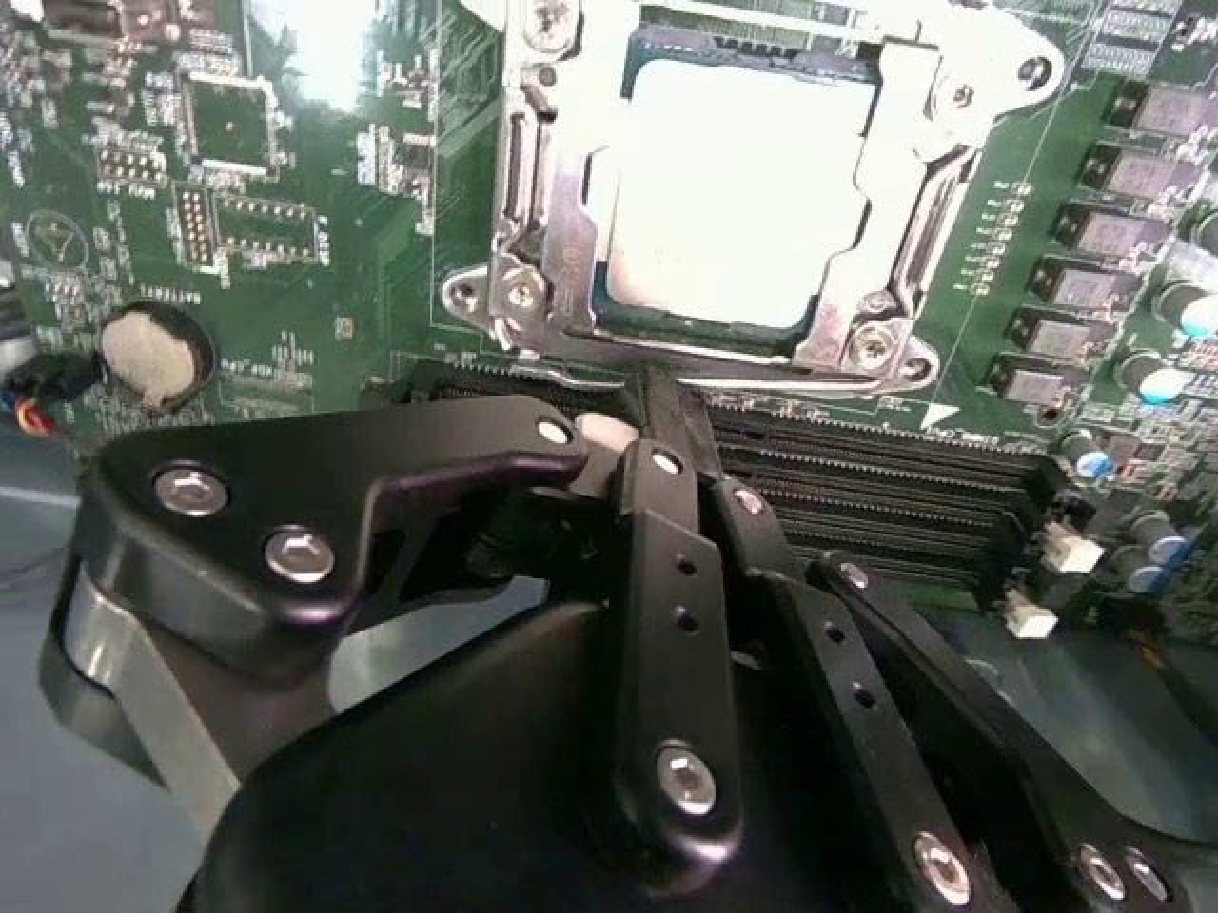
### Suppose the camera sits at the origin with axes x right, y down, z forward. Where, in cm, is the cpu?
2.3, -4.7, 13.3

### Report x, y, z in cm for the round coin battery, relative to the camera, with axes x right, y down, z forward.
-9.6, -2.1, 16.0

